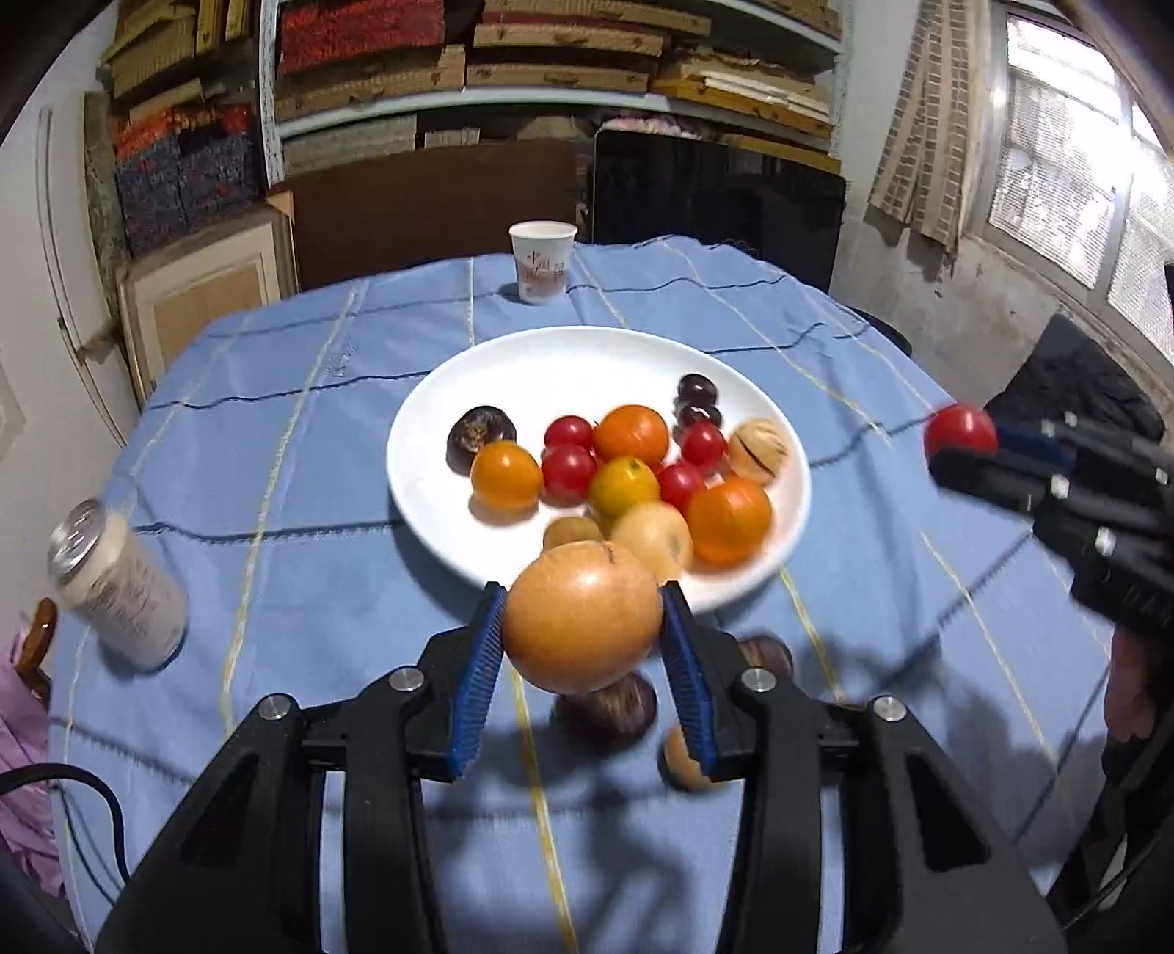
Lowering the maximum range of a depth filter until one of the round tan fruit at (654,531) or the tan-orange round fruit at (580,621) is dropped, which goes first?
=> The round tan fruit.
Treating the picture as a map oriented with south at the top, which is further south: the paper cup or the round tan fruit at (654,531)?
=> The paper cup.
